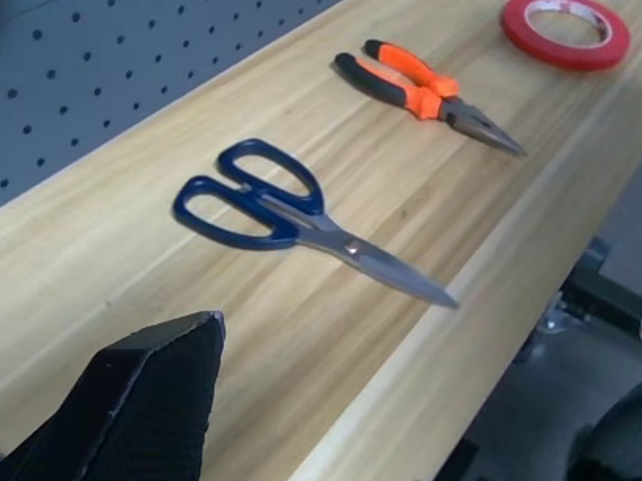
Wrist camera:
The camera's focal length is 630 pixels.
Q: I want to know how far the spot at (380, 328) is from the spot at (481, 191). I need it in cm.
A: Roughly 12.8 cm.
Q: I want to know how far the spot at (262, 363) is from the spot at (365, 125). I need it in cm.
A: Around 19.7 cm, point to point.
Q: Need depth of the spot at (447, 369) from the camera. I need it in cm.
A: The spot at (447, 369) sits about 31.8 cm away.
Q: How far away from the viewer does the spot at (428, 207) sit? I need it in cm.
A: It's 39.1 cm away.
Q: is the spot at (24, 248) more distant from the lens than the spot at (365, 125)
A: No.
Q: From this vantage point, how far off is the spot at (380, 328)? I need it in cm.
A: Roughly 33.3 cm from the viewpoint.
